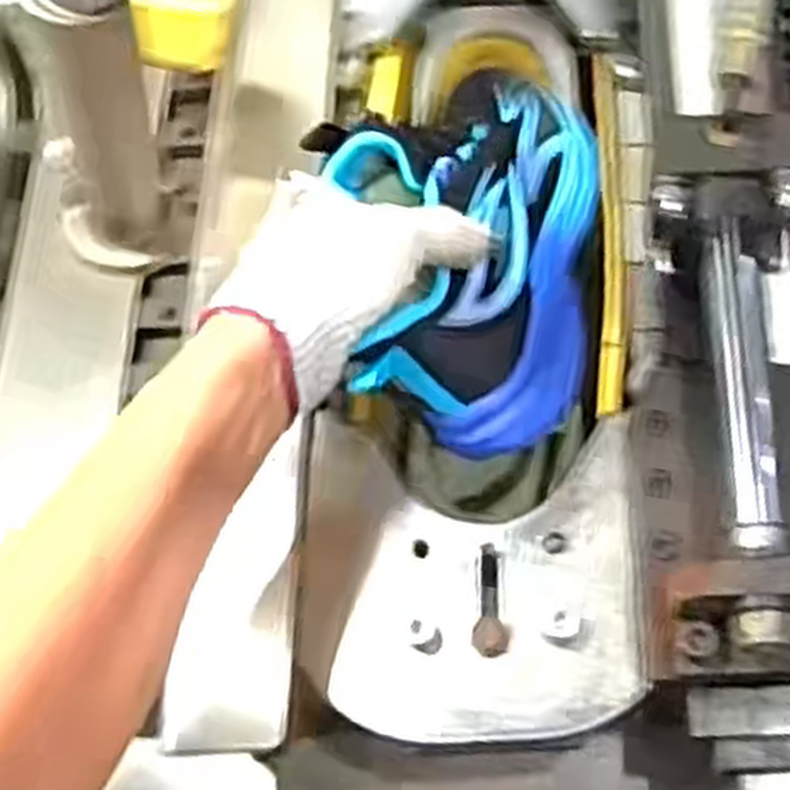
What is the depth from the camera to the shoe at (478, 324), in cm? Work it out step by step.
Opposite edges: (471, 74), (469, 459)
Real span parallel to the image plane ≈ 19.7 cm
Apparent span = √((471 − 469)² + (459 − 74)²) = 385 px
Focal length ≈ 1120 px
Distance = focal length × real span ÷ apparent span = 1120 × 19.7 ÷ 385 = 57.3 cm
